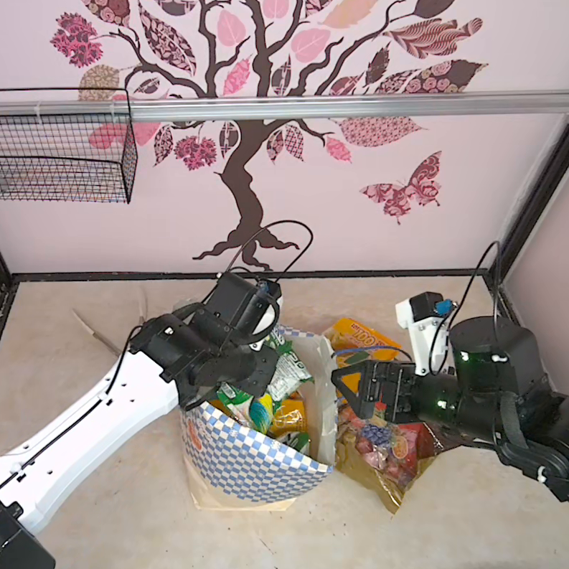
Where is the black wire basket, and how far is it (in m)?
(6, 160), 1.241 m
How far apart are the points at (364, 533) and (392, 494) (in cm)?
9.0
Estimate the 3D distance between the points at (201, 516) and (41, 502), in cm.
49.6
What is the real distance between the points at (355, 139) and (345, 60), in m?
0.163
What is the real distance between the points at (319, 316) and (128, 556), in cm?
62.1
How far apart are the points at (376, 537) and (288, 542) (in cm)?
14.6
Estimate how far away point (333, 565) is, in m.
0.841
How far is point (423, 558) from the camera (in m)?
0.840
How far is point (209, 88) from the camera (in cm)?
93.9
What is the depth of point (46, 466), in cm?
44.7
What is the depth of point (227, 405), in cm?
74.6
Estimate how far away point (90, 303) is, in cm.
119.9
